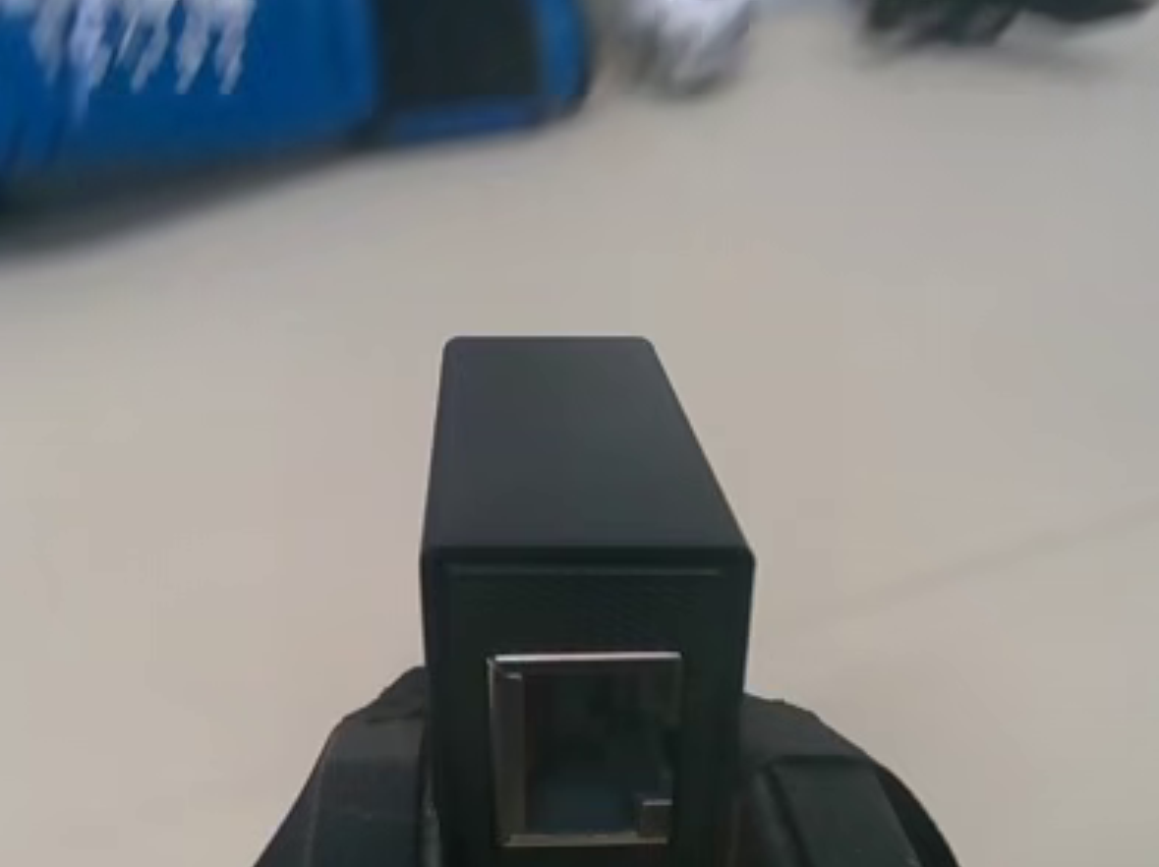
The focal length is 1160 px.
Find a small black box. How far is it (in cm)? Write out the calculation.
Position in the image: (588, 567)
Edges: (434, 766), (732, 766)
Size in the image = 732 - 434 = 298 px
Physical size ≈ 1.9 cm
Depth = focal length × physical size / size in the image = 1160 × 1.9 / 298 = 7.4 cm
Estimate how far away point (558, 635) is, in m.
0.069
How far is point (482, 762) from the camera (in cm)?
7.2
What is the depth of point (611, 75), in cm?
48.5
